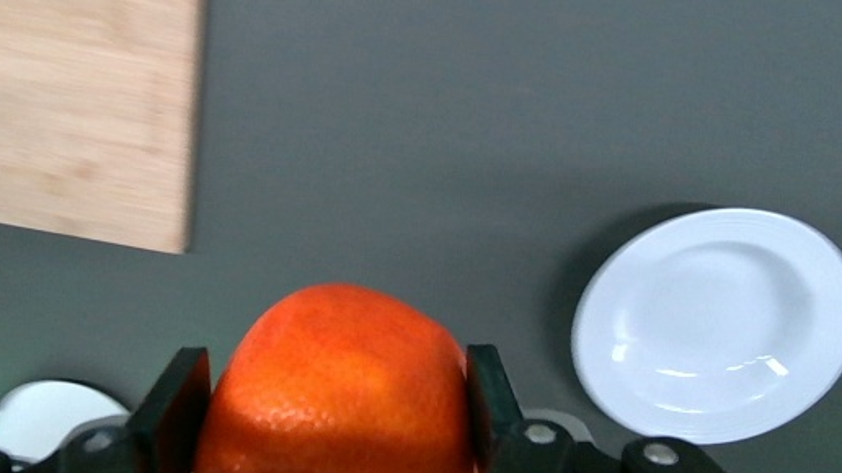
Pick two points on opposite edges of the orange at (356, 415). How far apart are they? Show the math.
Actual span ≈ 5.6 cm
Edges: (208, 415), (467, 415)
Span in the image = 467 - 208 = 259 px
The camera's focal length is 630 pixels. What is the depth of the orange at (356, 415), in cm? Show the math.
Distance from the camera = focal length * actual span / span in the image = 630 * 5.6 / 259 = 13.6 cm
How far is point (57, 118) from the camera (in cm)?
50.0
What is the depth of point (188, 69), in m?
0.481
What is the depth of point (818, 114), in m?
0.477
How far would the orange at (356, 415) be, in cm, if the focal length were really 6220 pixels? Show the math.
Distance from the camera = focal length * actual span / span in the image = 6220 * 5.6 / 259 = 134.5 cm
